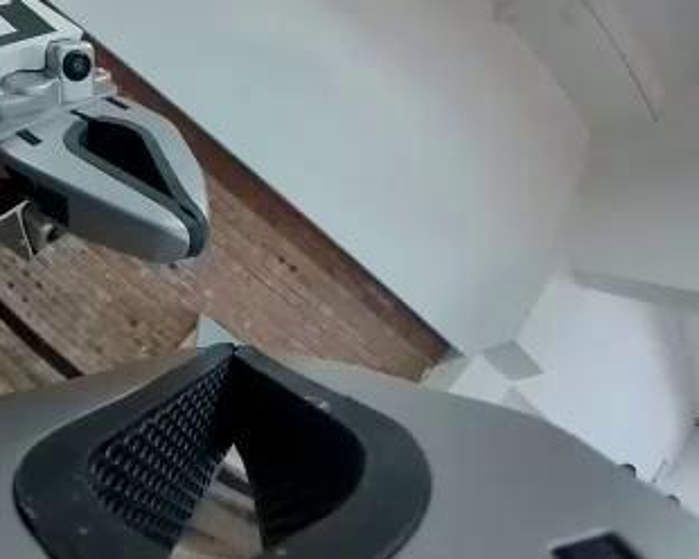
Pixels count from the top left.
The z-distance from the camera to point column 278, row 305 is 65.6 inches.
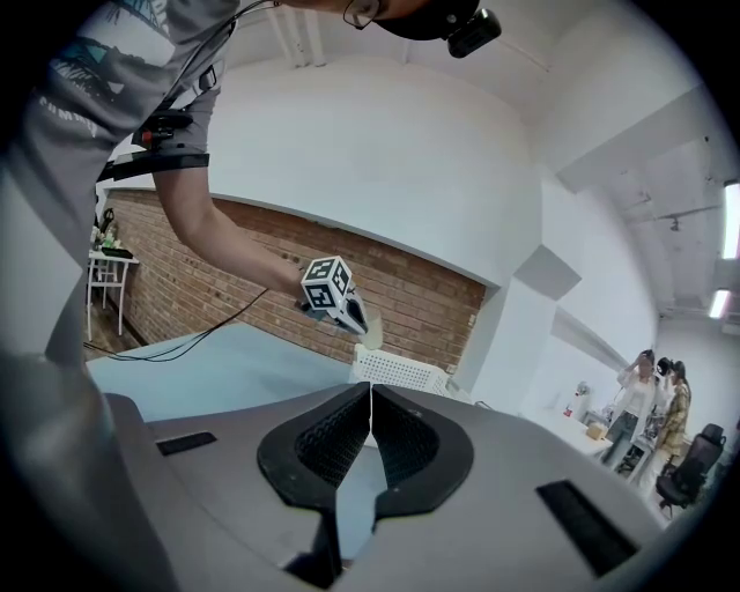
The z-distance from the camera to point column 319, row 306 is 13.1 inches.
